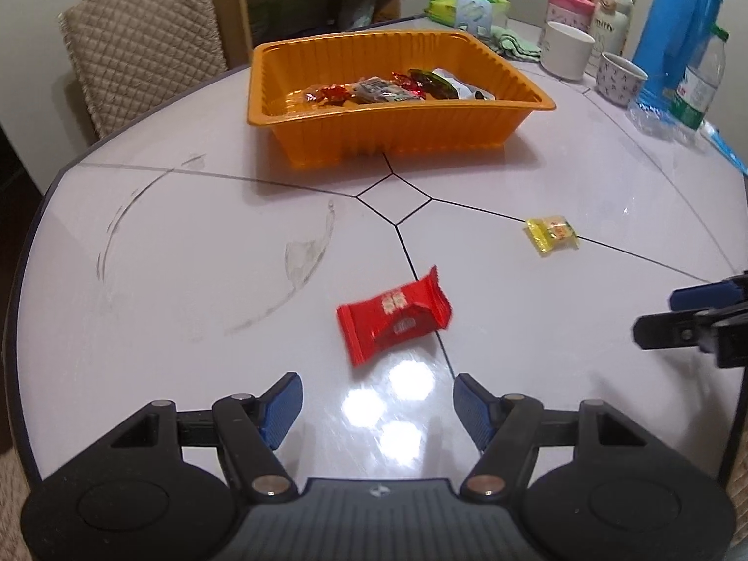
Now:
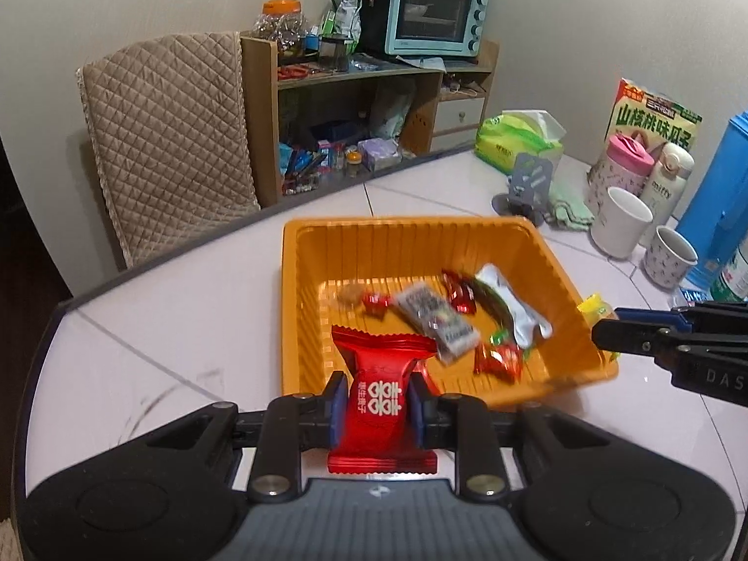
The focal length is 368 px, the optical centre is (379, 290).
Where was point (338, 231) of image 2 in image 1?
[299, 46]
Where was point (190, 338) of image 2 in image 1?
[176, 145]
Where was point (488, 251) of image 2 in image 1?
[433, 57]
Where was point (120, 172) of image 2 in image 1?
[106, 95]
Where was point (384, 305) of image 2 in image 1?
[342, 92]
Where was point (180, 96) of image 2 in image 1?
[155, 20]
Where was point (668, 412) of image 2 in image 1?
[636, 184]
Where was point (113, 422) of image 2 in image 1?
[104, 216]
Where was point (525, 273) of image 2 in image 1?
[468, 68]
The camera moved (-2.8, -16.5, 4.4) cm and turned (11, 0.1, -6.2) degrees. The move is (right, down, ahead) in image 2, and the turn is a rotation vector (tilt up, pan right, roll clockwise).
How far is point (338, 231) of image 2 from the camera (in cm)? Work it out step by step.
In image 1: (299, 46)
Lens distortion: too large to triangulate
Estimated depth: about 36.0 cm
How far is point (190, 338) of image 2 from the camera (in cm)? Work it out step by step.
In image 1: (176, 145)
Lens distortion: too large to triangulate
Estimated depth: about 32.3 cm
